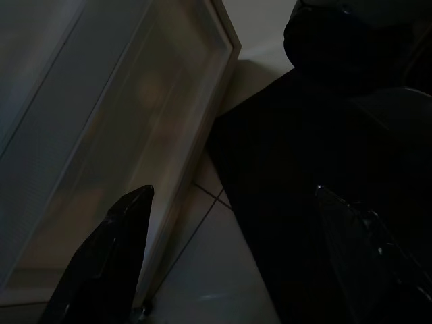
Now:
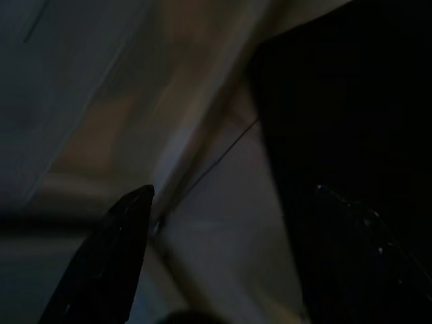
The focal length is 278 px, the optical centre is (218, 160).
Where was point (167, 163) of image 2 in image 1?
hidden
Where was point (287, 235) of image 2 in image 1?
[269, 298]
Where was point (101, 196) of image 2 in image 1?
hidden
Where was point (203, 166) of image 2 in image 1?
[181, 242]
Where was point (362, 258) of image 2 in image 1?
on the gripper
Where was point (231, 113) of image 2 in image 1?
[200, 186]
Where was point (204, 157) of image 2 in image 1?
[181, 233]
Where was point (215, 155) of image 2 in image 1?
[190, 229]
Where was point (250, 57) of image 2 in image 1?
[208, 134]
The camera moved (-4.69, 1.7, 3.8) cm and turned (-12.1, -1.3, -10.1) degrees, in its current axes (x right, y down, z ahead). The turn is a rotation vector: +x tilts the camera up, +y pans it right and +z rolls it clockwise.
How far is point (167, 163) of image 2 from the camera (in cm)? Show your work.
Match in image 1: hidden, so can't triangulate
Estimated depth ≈ 45.5 cm
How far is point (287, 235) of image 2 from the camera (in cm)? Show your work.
Match in image 1: (269, 298)
Lens distortion: small
Without the rotation = (269, 298) rotated by (12.1, 1.3, 10.1) degrees = (253, 238)
Disparity in x = 253 − 287 = -34 px
Pixels from centre = 253 − 218 = 35 px
Depth = (focal length × move right − pixels from centre × move ahead) / disparity = (278 × (-4.69) − 35 × 3.8) / (-34) = (-1303.82 − 133) / (-34) = -1436.82 / (-34) = 42.3 cm
